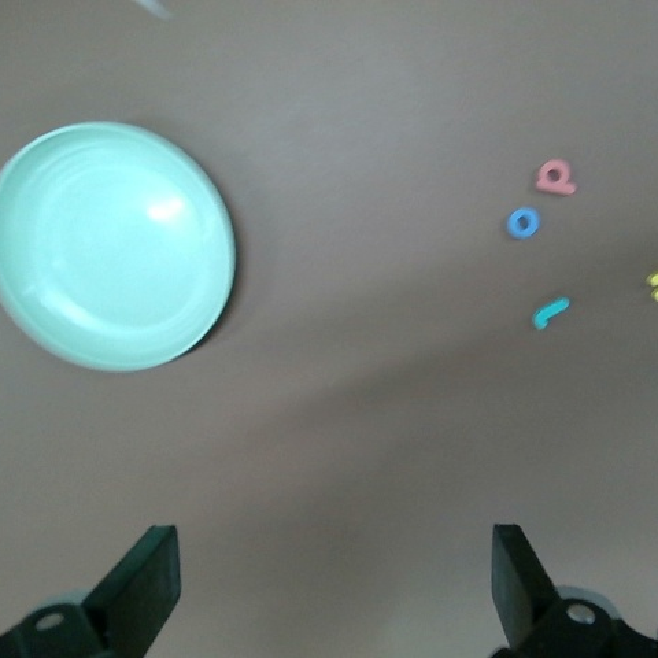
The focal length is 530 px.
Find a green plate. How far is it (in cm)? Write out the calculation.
Position in the image: (108, 240)
Endpoints: (16, 154), (199, 337)
Size in the image = sqrt((199 - 16)^2 + (337 - 154)^2) = 259 px
Actual size ≈ 19.7 cm
Depth = focal length * actual size / size in the image = 530 * 19.7 / 259 = 40.3 cm
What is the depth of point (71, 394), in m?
0.481
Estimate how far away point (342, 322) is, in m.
0.472
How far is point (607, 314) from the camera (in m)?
0.476
